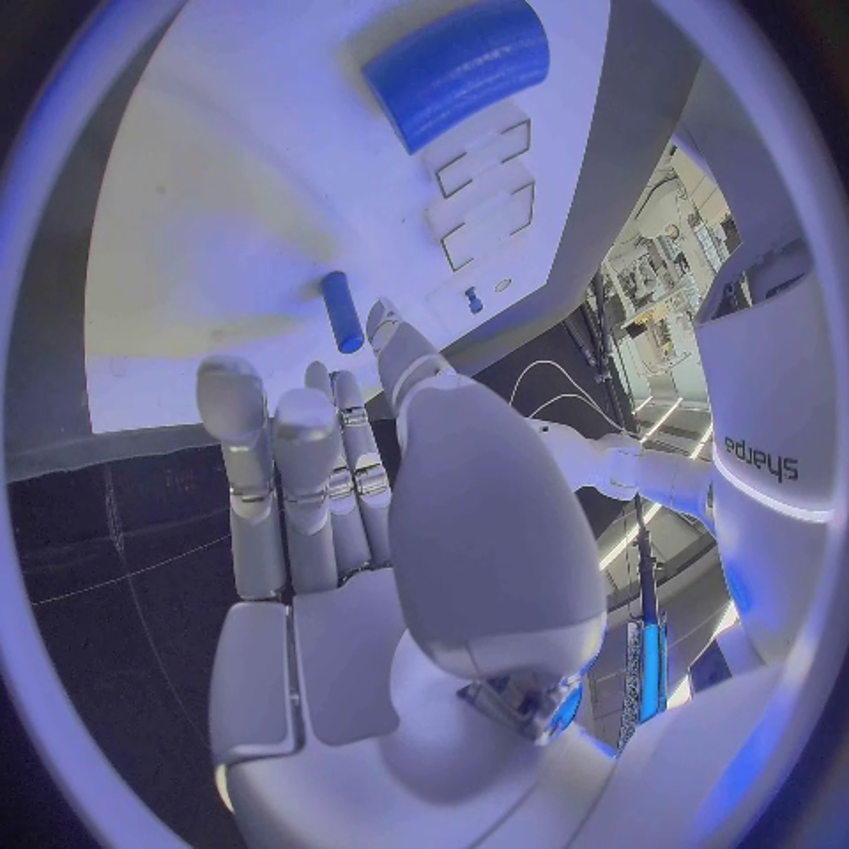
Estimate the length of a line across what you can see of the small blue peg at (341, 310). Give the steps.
Real size: about 4.5 cm
Edges: (330, 272), (353, 350)
Size in pixels = sqrt((353 - 330)^2 + (350 - 272)^2) = 81 px
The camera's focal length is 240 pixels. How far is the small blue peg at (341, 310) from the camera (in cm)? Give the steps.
Distance = focal length * real size / size in pixels = 240 * 4.5 / 81 = 13.3 cm
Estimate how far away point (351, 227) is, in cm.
11.4
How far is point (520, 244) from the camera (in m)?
0.194
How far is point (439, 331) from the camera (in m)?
0.296
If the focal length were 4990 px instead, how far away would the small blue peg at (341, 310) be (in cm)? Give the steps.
Distance = focal length * real size / size in pixels = 4990 * 4.5 / 81 = 277.2 cm
